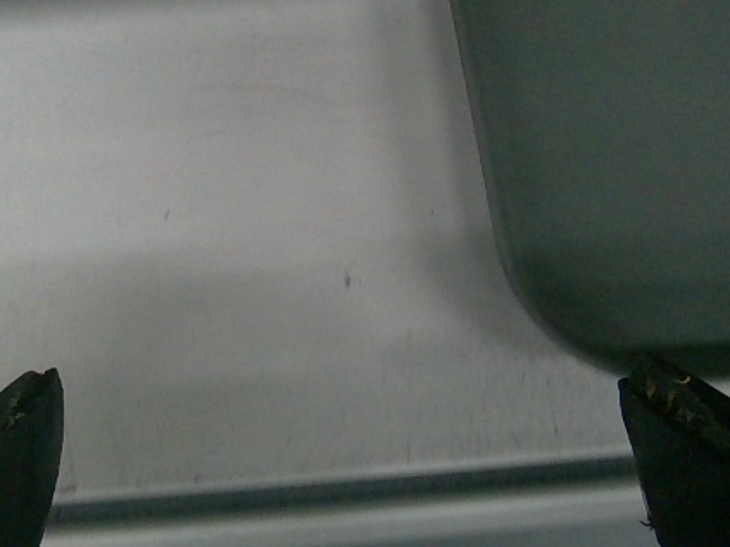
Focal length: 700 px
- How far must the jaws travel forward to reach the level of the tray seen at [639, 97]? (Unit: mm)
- The tray seen at [639, 97]: 85mm.
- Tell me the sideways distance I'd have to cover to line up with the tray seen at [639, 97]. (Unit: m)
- It's 0.079m to the right.
